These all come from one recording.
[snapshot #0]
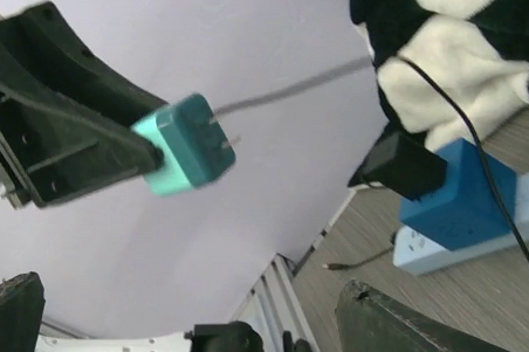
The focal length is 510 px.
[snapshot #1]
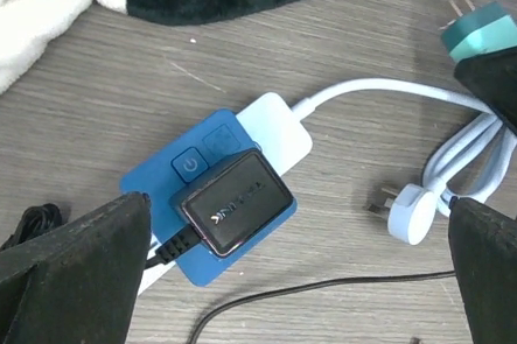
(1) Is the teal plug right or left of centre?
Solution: Right
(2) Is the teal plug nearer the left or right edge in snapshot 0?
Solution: Left
